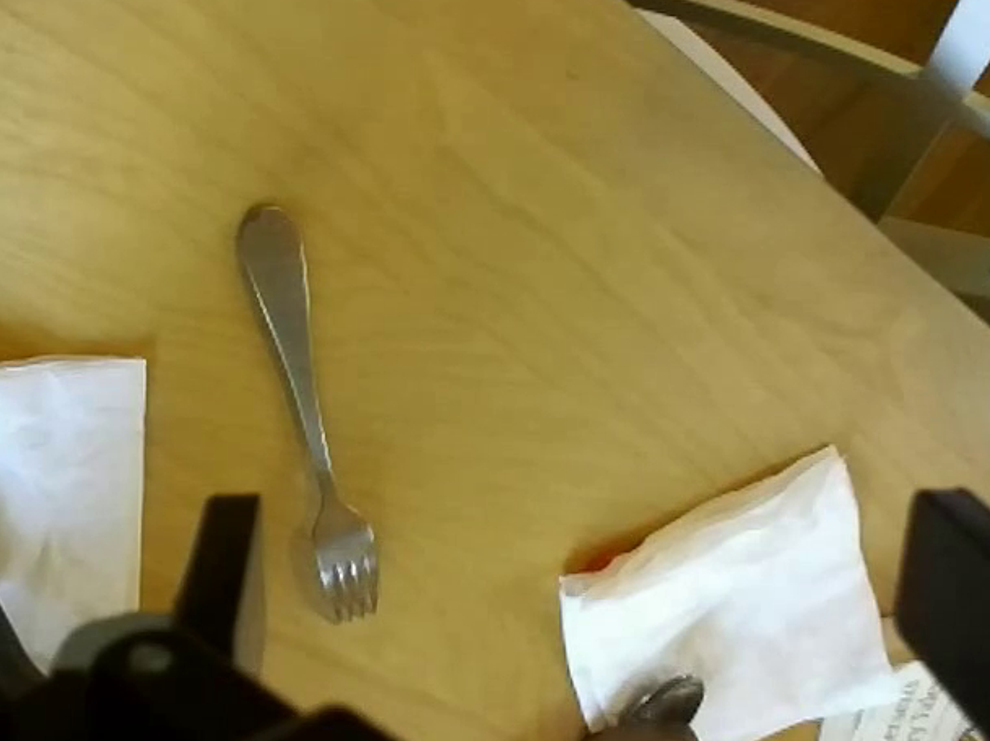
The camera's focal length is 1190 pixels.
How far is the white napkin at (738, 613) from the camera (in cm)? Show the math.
Actual span ≈ 16.7 cm
Edge pixels: (569, 669), (866, 571)
Apparent span = √((866 - 569)² + (669 - 571)²) = 313 px
Distance from the camera = focal length × actual span / apparent span = 1190 × 16.7 / 313 = 63.5 cm
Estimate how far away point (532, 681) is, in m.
0.620
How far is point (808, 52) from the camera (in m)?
0.606
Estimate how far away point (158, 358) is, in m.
0.491
